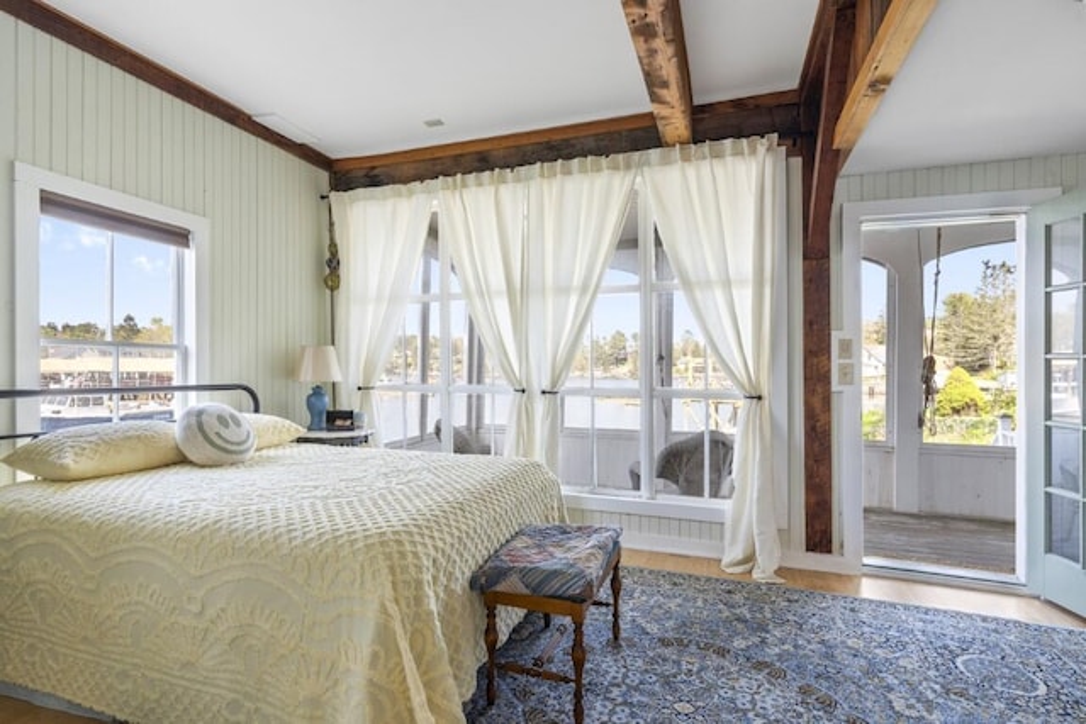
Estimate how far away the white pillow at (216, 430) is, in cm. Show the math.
Edges: (175, 435), (256, 435)
Real span ≈ 36.5 cm
Span in the image = 256 - 175 = 81 px
Focal length ≈ 560 px
Depth = focal length · real span / span in the image = 560 · 36.5 / 81 = 252.3 cm
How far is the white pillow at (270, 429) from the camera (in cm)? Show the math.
Edges: (243, 414), (305, 431)
Real span ≈ 35.6 cm
Span in the image = √((305 - 243)² + (431 - 414)²) = 64 px
Depth = focal length · real span / span in the image = 560 · 35.6 / 64 = 311.5 cm
